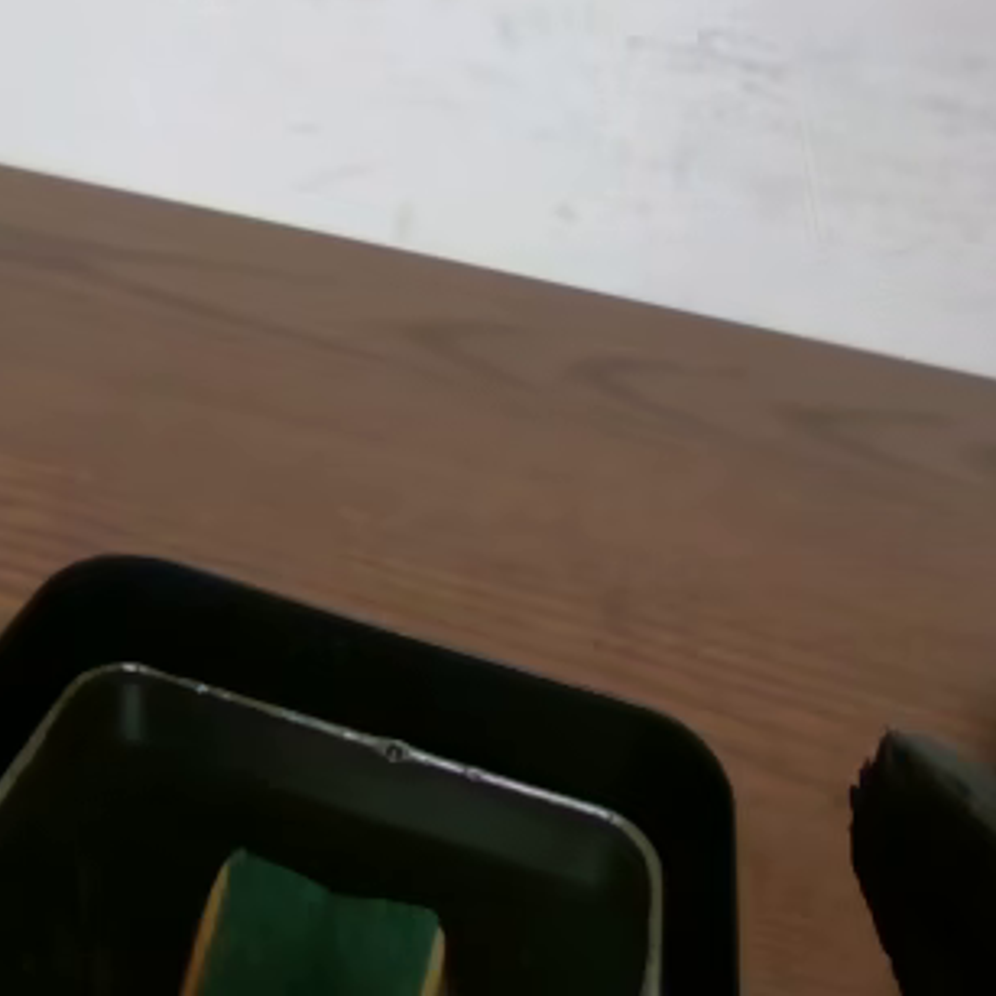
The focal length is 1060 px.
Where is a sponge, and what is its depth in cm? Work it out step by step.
Position in the image: (296, 942)
Endpoints: (202, 923), (436, 923)
Span in pixels = 436 - 202 = 234 px
True span ≈ 5.1 cm
Distance = focal length × true span / span in pixels = 1060 × 5.1 / 234 = 23.1 cm
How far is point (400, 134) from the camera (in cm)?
58.8
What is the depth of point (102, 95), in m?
0.601
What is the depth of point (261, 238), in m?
0.599
